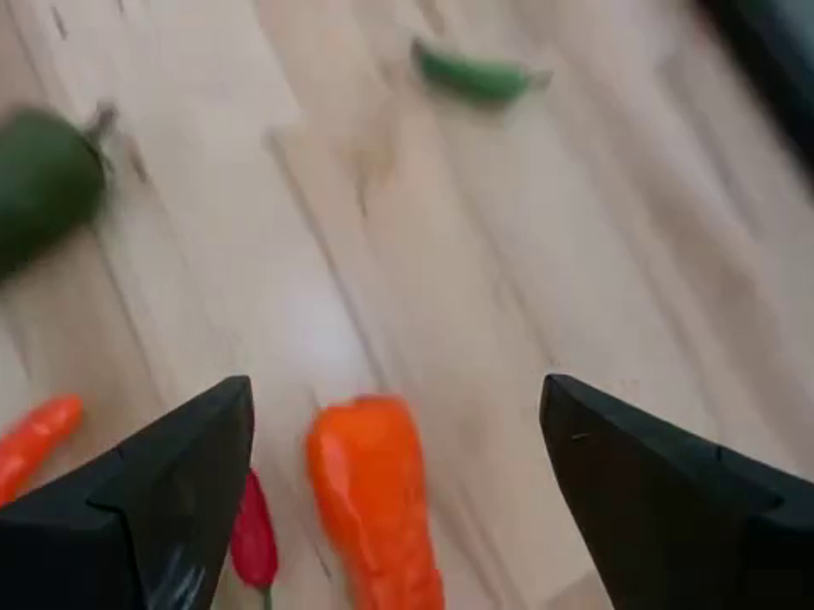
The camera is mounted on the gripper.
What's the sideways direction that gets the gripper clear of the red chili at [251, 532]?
right

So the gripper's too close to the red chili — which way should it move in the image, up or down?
up

